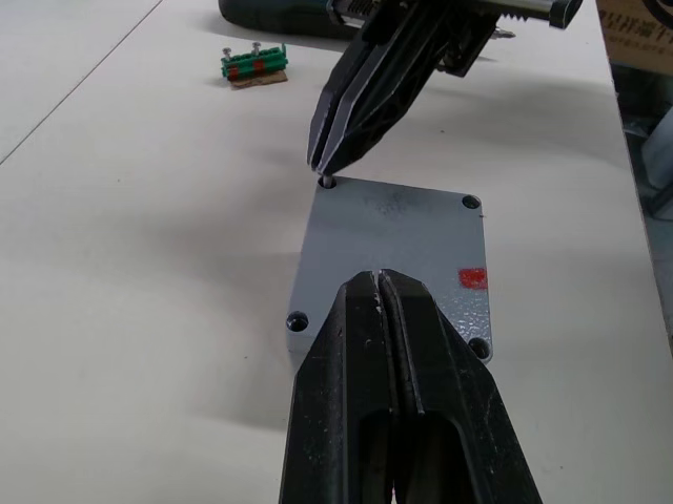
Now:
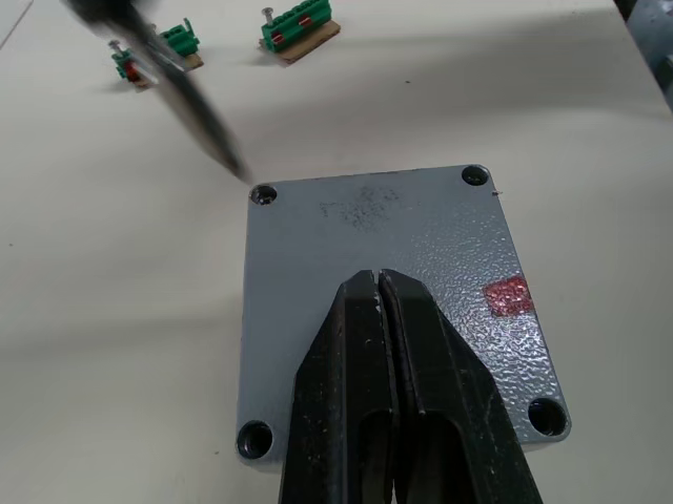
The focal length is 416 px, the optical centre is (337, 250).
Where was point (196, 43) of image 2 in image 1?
[285, 63]
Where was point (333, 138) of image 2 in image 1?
[377, 156]
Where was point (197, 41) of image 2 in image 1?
[286, 62]
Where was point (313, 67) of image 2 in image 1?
hidden
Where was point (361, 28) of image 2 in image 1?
hidden
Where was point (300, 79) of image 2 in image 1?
hidden
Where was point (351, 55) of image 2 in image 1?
hidden
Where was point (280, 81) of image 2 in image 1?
hidden
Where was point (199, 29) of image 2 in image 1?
[288, 53]
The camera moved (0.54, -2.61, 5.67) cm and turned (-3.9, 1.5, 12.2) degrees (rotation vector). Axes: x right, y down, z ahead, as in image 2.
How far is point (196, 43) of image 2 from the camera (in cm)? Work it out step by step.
Match in image 1: (285, 63)
Lens distortion: small
Corrected for the turn = (285, 63) rotated by (3.9, -1.5, -12.2) degrees = (229, 44)
Shift in x = 229 - 196 = 33 px
Pixels from centre = 229 - 337 = -108 px
Depth = (focal length * move right - pixels from centre * move ahead) / shift = (416 * 0.54 - (-108) * 5.67) / 33 = (224.64 - (-612.36)) / 33 = 837 / 33 = 25.4 cm
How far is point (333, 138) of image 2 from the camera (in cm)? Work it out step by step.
Match in image 1: (377, 156)
Lens distortion: small
Corrected for the turn = (377, 156) rotated by (3.9, -1.5, -12.2) degrees = (343, 121)
Shift in y = 121 - 138 = -17 px
Pixels from centre = 121 - 250 = -129 px
Depth = (focal length * move down - pixels from centre * move ahead) / shift = (416 * (-2.61) - (-129) * 5.67) / (-17) = (-1085.76 - (-731.43)) / (-17) = -354.33 / (-17) = 20.8 cm
